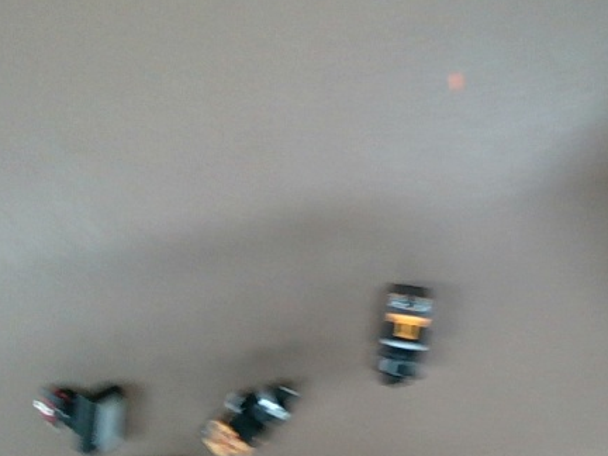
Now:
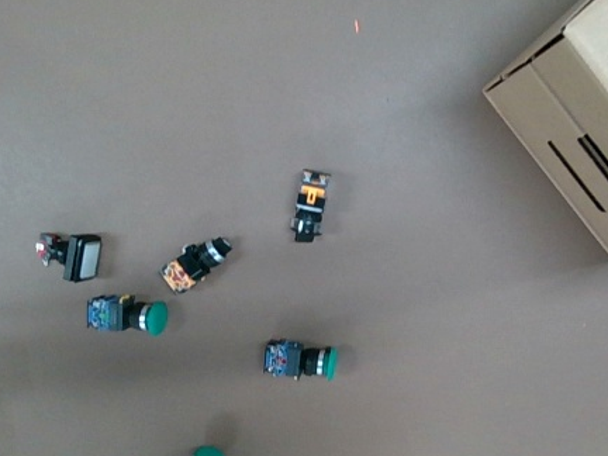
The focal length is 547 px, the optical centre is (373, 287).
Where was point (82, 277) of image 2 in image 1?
[99, 442]
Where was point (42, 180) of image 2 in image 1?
[42, 318]
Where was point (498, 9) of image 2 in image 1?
out of view
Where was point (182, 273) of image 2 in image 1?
[228, 436]
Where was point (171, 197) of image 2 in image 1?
[210, 330]
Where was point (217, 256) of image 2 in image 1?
[277, 411]
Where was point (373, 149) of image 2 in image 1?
[486, 249]
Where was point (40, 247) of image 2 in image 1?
[41, 407]
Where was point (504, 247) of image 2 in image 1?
out of view
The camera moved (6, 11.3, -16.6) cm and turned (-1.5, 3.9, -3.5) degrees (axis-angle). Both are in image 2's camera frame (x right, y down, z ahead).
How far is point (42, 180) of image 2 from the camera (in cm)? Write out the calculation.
Match in image 1: (42, 318)
Lens distortion: small
Without the rotation = (42, 318) rotated by (1.5, -3.9, 3.5) degrees = (-12, 282)
Parallax in y = 282 - 180 = 102 px
Pixels from centre = 282 - 287 = -5 px
Depth = (focal length * move down - pixels from centre * move ahead) / parallax = (547 * 11.3 - (-5) * (-16.6)) / 102 = (6181.1 - 83) / 102 = 6098.1 / 102 = 59.8 cm
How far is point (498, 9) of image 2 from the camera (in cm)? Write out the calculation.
Match in image 1: out of view, so can't triangulate
Depth ~ 56.0 cm
